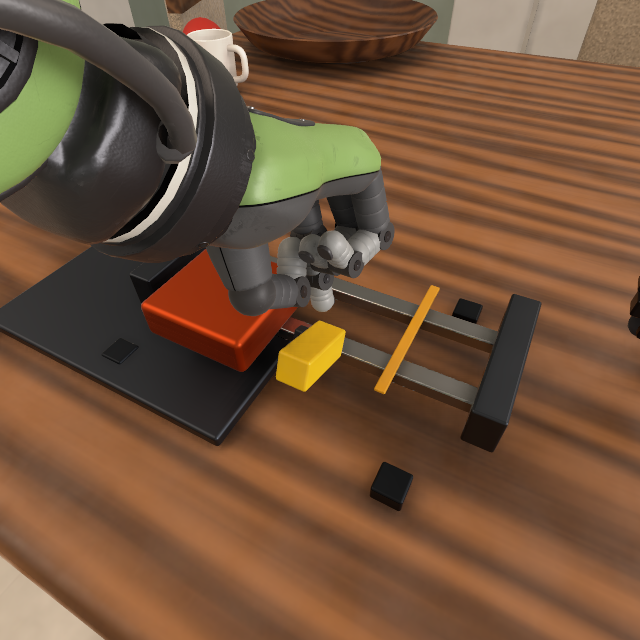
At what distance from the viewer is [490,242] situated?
0.488 m

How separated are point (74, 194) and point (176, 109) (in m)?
0.028

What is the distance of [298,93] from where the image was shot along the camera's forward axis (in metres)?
0.818

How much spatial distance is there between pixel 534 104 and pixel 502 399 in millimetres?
693

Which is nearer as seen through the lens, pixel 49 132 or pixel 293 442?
pixel 49 132

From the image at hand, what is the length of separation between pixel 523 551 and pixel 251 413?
20.0cm

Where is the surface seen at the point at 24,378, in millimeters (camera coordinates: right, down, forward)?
(-242, 48, 366)

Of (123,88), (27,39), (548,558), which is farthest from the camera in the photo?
(548,558)

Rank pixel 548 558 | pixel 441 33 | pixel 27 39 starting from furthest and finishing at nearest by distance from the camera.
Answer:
pixel 441 33 > pixel 548 558 > pixel 27 39

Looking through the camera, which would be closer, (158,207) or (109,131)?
(109,131)

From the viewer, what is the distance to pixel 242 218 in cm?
13.9

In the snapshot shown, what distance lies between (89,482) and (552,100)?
88.2 centimetres

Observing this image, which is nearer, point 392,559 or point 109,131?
point 109,131

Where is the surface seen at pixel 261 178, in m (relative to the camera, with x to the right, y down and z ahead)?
(-0.018, -0.043, 0.135)

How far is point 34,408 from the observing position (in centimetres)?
34.5

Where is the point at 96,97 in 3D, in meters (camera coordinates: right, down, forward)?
(-0.045, -0.044, 0.089)

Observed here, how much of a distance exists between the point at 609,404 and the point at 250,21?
1.080 metres

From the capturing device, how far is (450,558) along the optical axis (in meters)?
0.267

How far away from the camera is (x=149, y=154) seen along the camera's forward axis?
0.097m

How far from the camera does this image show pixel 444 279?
1.463 ft

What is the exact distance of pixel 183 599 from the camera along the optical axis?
9.99 inches

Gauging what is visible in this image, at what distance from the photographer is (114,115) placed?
0.089m

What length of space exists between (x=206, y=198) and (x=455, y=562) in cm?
25.5
